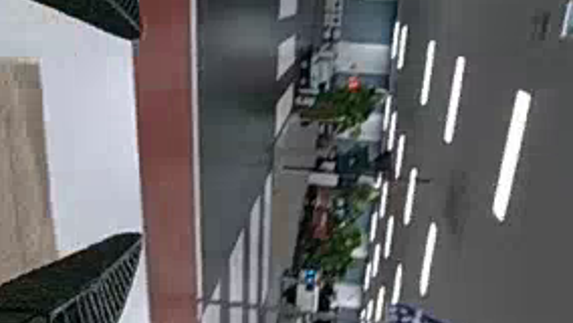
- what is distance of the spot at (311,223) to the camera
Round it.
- 12.5 m
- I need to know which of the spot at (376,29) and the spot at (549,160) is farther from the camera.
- the spot at (376,29)
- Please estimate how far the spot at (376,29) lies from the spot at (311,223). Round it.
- 6.8 m
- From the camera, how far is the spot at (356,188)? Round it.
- 14.1 m
